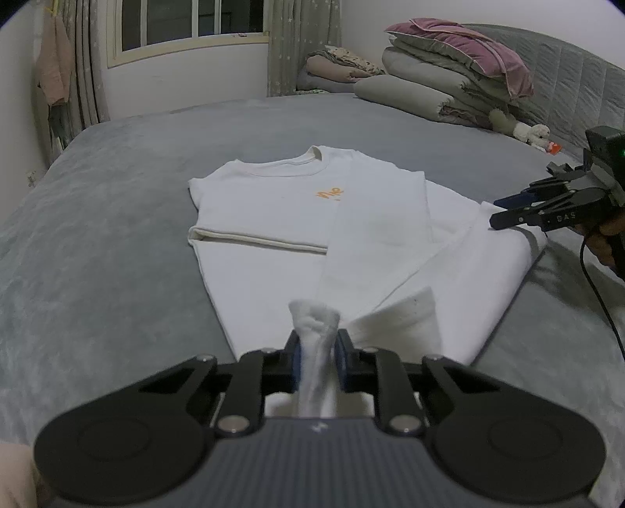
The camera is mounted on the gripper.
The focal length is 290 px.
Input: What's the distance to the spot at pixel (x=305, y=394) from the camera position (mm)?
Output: about 133 mm
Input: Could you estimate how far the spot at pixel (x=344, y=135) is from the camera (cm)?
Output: about 64.6 cm
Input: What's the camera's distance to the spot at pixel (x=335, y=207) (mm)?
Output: about 334 mm
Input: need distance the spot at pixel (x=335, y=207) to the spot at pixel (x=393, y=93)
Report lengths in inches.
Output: about 44.3 in
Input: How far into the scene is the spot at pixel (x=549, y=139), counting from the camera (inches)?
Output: about 39.5 in
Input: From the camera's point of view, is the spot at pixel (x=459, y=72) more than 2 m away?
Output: no
